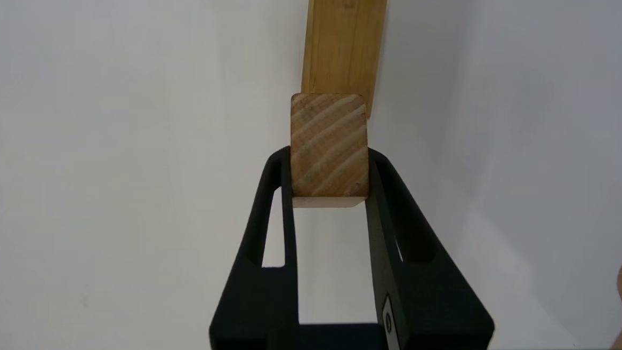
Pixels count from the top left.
Operator: How far is the spot at (39, 302) from where the picture was taken?
Robot: 31.0 centimeters
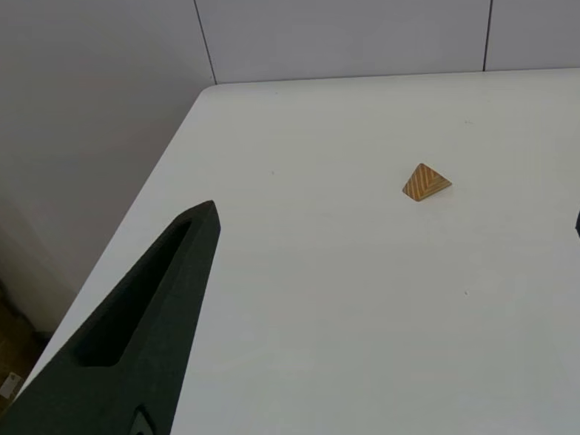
Operator: How far is the wedge at (425, 182) from where the picture was taken?
Robot: 45.6 centimeters
